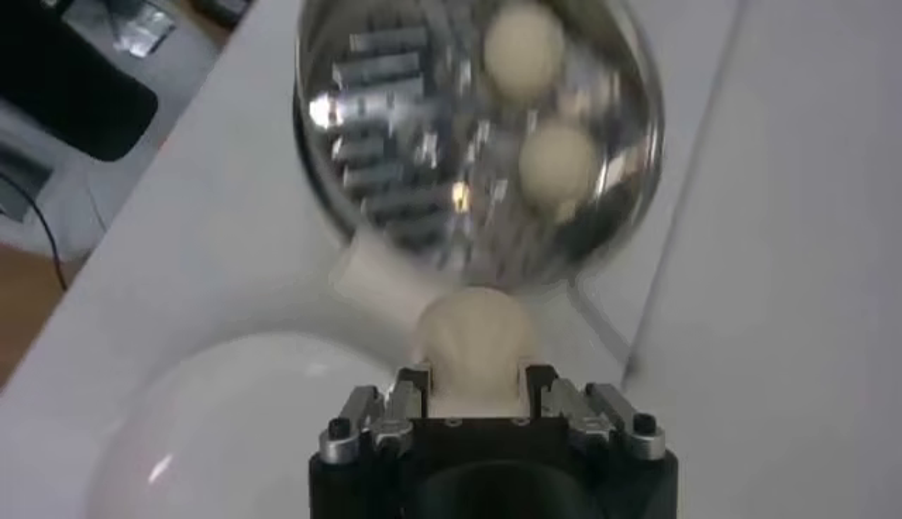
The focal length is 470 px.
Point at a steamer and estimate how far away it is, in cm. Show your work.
Position in the image: (424, 157)
Opposite edges: (300, 145), (661, 145)
Size in the image = 661 - 300 = 361 px
True size ~ 29.5 cm
Distance from the camera = focal length * true size / size in the image = 470 * 29.5 / 361 = 38.4 cm
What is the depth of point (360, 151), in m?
0.374
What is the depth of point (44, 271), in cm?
103.1
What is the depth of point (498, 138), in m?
0.414
